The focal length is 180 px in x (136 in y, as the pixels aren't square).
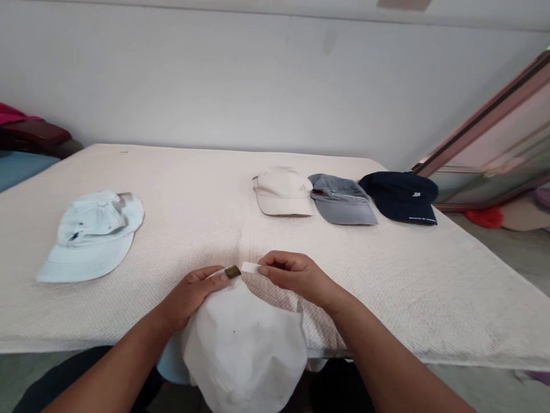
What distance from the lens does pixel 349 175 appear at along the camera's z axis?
0.747 meters

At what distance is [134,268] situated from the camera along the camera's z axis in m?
0.309

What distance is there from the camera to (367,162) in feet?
2.818

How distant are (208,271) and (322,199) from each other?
1.375 feet

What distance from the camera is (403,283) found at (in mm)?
429

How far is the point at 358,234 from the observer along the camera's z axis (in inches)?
20.14

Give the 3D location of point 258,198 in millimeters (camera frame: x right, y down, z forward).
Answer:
(-52, -33, 539)

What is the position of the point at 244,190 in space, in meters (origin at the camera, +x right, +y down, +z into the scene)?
(-0.100, -0.068, 0.570)

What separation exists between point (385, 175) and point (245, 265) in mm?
601

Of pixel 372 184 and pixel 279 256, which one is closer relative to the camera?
pixel 279 256

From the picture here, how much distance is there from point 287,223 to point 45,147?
96.0cm

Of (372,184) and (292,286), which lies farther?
(372,184)

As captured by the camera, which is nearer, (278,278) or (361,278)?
(278,278)

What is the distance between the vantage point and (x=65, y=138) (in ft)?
1.792

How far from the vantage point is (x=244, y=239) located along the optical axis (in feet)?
1.380

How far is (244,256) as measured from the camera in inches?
15.16

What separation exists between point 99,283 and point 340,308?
399 millimetres

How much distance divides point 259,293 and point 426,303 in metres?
0.315

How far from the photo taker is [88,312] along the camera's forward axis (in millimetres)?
239

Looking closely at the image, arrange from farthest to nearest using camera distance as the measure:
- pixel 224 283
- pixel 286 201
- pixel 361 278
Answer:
1. pixel 286 201
2. pixel 361 278
3. pixel 224 283

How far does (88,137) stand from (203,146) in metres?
0.552

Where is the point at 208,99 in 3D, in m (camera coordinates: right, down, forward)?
(-0.257, -0.551, 0.666)

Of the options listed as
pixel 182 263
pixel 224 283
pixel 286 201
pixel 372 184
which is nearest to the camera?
pixel 224 283
